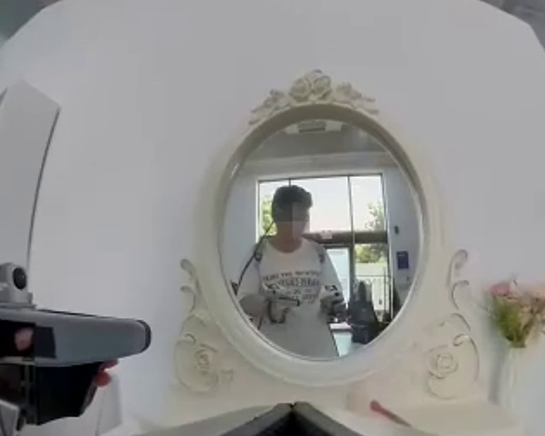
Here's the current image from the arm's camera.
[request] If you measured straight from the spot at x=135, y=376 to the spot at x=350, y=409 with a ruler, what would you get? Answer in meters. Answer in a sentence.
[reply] A straight line from the spot at x=135, y=376 to the spot at x=350, y=409 would be 0.558 meters long.
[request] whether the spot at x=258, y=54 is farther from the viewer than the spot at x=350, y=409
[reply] Yes
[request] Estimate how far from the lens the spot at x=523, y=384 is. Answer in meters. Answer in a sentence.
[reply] The spot at x=523, y=384 appears at a camera distance of 0.317 meters.
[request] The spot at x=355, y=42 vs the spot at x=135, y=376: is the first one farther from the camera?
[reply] Yes
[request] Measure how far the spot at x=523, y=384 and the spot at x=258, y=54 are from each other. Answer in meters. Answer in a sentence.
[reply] The straight-line distance between the spot at x=523, y=384 and the spot at x=258, y=54 is 1.040 meters.
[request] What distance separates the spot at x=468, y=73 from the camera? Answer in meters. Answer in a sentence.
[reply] The depth of the spot at x=468, y=73 is 0.588 meters.
